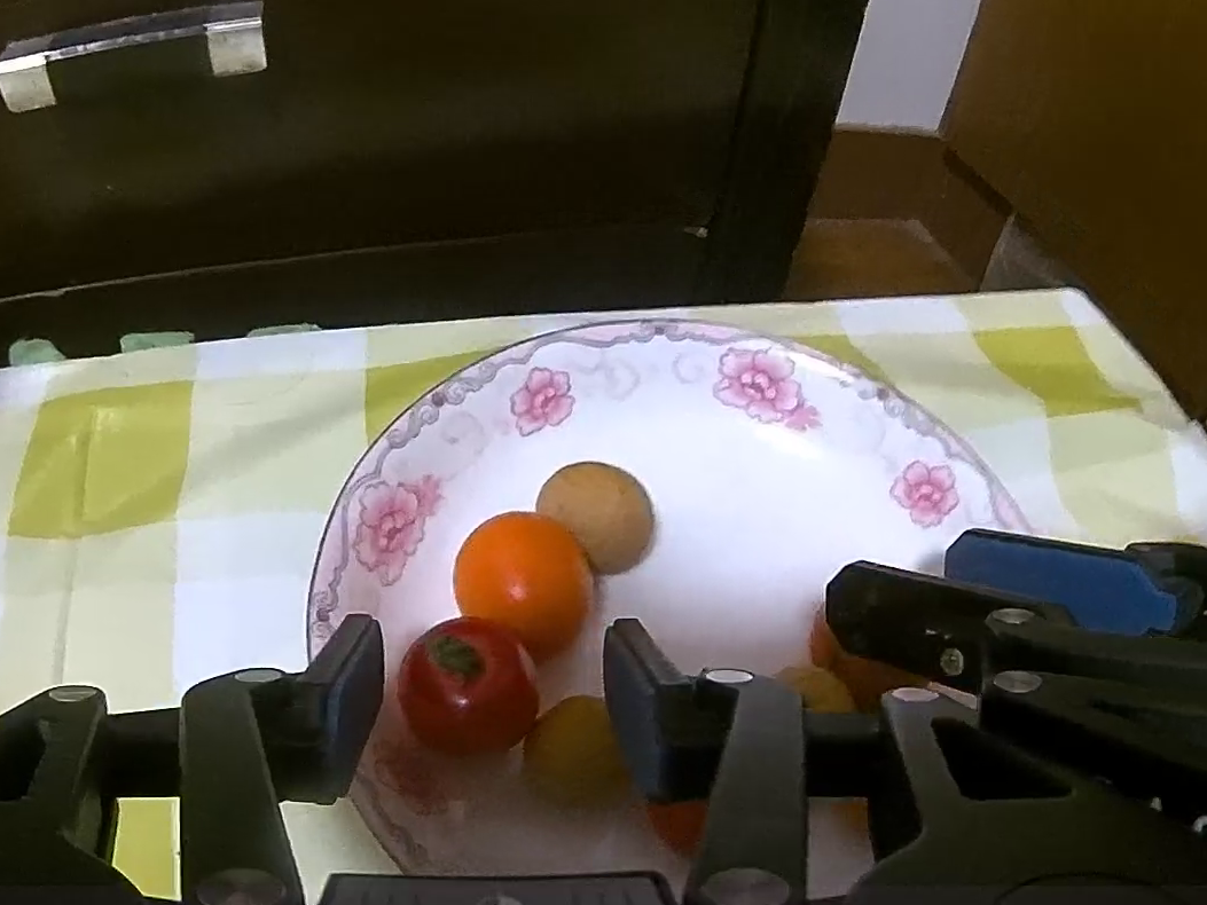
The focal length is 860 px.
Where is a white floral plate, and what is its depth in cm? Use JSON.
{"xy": [789, 400], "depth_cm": 24.1}
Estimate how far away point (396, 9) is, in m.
0.26
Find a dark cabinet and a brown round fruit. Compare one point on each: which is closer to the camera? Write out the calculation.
Dark cabinet: pixel (271, 46), depth: about 26.0 cm
Brown round fruit: pixel (596, 512), depth: about 20.7 cm
Depths: 20.7 < 26.0
Closer to the camera: brown round fruit
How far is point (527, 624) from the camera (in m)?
0.19
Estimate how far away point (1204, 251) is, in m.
0.51
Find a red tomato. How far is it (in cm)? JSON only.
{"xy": [467, 685], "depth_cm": 16.3}
